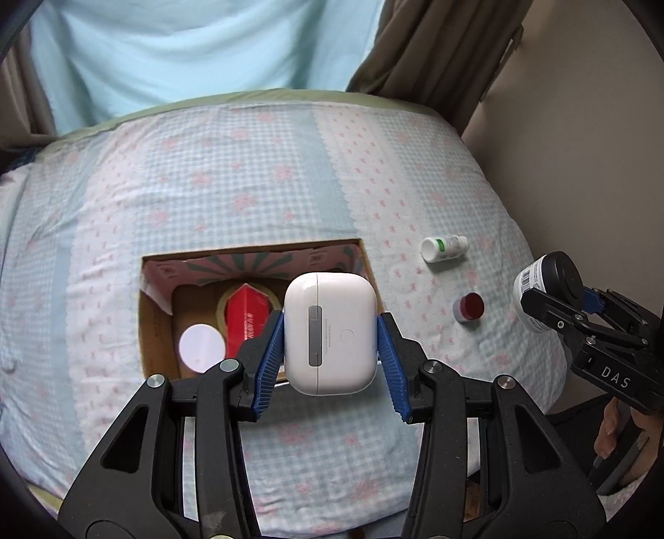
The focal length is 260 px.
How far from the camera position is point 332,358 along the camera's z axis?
0.103 metres

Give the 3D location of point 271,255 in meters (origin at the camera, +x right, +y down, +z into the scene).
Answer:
(-0.082, 0.002, 0.341)

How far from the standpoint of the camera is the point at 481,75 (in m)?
0.632

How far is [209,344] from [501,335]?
549 millimetres

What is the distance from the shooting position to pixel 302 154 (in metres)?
0.533

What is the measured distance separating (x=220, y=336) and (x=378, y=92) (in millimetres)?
854

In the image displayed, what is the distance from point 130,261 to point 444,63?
1.041 meters

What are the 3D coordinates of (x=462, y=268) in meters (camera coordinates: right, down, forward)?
(0.281, 0.031, 0.500)

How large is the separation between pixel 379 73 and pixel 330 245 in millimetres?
690

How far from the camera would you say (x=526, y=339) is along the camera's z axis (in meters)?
0.447

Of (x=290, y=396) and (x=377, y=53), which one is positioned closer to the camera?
(x=290, y=396)

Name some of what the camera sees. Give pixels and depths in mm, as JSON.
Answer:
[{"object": "white earbud case", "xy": [330, 332], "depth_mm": 105}, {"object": "open cardboard box", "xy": [160, 315], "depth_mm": 296}]

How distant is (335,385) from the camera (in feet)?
0.339

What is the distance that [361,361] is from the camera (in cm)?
10.5

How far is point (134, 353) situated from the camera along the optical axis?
0.966 ft

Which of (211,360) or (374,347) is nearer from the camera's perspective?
(374,347)

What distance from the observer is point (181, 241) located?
39.3 cm

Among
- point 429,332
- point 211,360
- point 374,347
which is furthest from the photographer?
point 429,332
